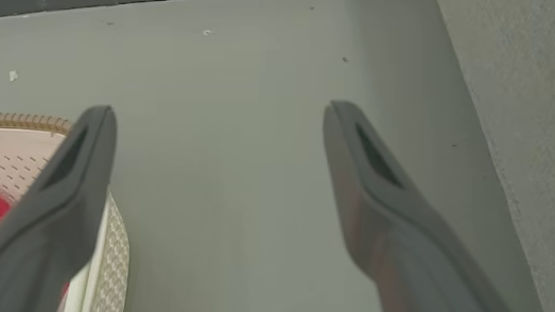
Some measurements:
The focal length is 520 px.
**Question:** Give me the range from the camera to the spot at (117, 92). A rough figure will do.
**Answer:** ~57 cm.

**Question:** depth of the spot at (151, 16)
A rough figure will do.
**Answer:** ~63 cm.

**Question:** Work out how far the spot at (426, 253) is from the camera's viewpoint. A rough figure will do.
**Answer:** ~8 cm.

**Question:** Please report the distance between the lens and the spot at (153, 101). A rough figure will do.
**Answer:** ~57 cm.

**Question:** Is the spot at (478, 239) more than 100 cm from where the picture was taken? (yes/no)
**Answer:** No.

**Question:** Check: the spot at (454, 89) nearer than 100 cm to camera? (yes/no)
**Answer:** Yes.

